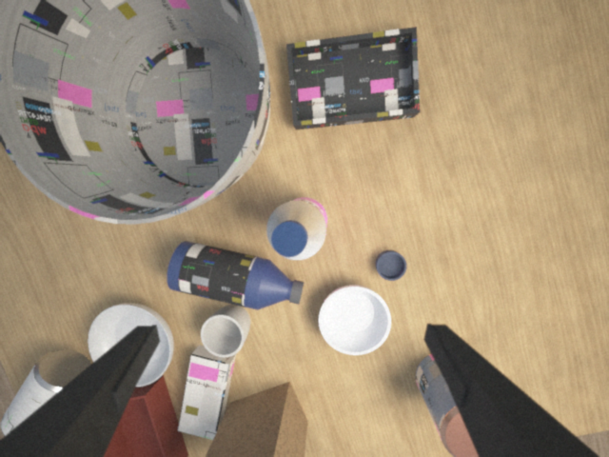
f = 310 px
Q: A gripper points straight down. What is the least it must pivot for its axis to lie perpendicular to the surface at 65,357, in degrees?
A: 90°
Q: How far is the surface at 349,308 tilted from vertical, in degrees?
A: 90°
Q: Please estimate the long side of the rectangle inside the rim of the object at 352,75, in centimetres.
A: 14.1 centimetres
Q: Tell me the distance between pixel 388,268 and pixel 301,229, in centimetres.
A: 21.0 centimetres
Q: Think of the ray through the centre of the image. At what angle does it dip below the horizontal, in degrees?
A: 81°
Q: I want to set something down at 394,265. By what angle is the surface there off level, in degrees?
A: 0°
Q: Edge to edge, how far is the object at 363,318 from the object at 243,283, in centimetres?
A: 2.9 centimetres
